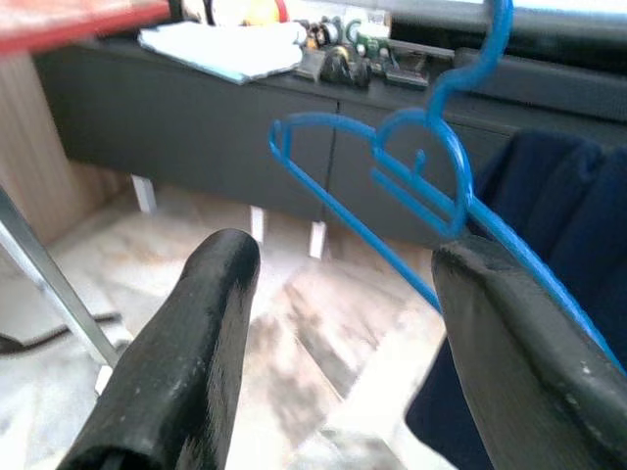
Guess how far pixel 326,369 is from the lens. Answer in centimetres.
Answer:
Pixel 326,369 sits about 95.5 cm away.
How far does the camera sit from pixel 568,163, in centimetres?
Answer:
Around 32.5 cm.
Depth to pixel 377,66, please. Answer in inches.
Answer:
Somewhere near 37.4 in.
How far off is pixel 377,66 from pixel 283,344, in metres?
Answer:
About 0.716 m apart.
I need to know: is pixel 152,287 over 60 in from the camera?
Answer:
no
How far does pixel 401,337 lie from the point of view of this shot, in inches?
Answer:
The camera is 41.3 in from pixel 401,337.
